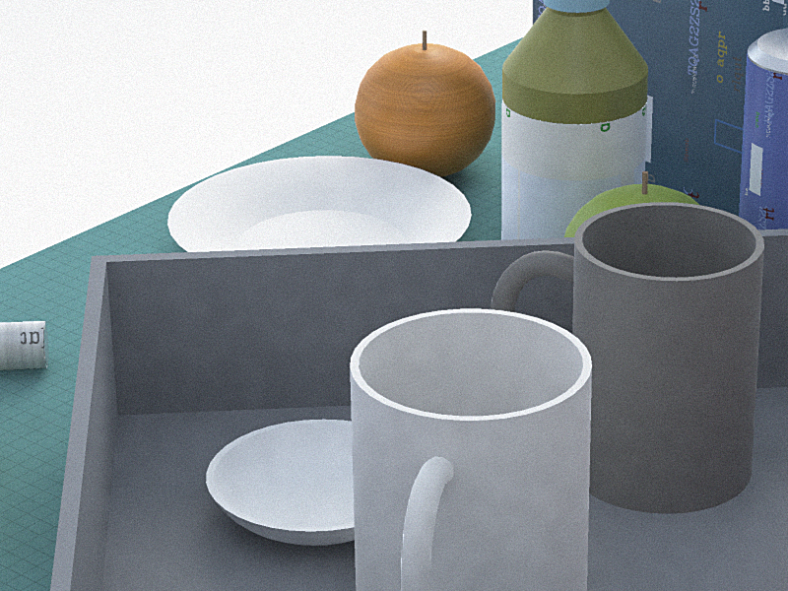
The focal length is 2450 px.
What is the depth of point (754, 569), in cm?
92.2
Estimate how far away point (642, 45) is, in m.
1.195
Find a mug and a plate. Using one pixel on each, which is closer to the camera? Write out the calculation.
Mug: at (663, 349), depth ≈ 92.9 cm
Plate: at (318, 206), depth ≈ 122.9 cm
Compare the depths: 92.9 < 122.9
Closer: mug
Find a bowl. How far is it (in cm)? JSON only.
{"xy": [289, 482], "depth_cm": 97.9}
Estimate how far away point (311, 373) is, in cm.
103.6
